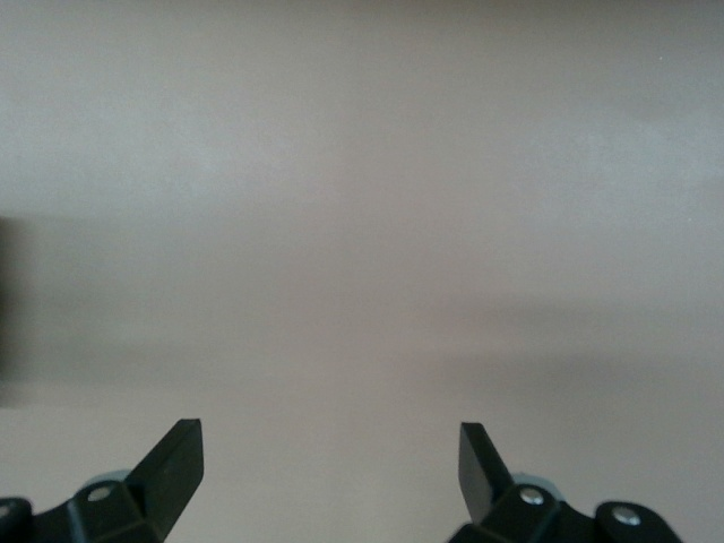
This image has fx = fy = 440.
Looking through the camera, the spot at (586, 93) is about 51.4 centimetres away.
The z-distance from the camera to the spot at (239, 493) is 58.8 centimetres.
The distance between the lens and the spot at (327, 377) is 56.5 centimetres.
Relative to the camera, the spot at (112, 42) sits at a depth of 51.6 centimetres.
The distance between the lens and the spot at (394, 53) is 51.2 centimetres.
